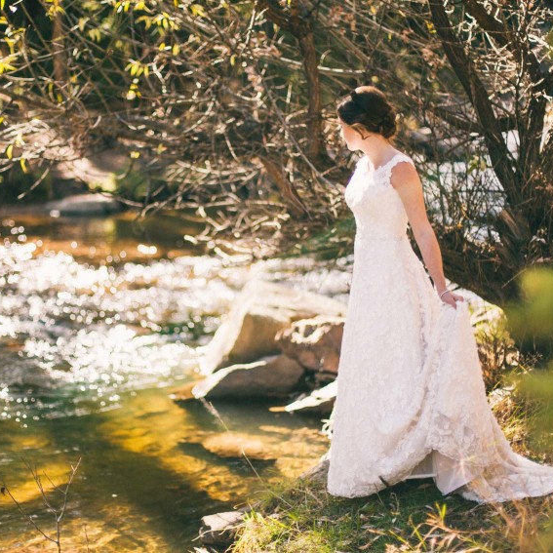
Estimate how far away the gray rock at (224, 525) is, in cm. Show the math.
Edges: (201, 522), (245, 516)
Real size ~ 27.3 cm
Apparent size = sqrt((245 - 201)**2 + (522 - 516)**2) = 44 px
Focal length ~ 800 px
Distance from the camera = focal length * real size / apparent size = 800 * 27.3 / 44 = 496.4 cm
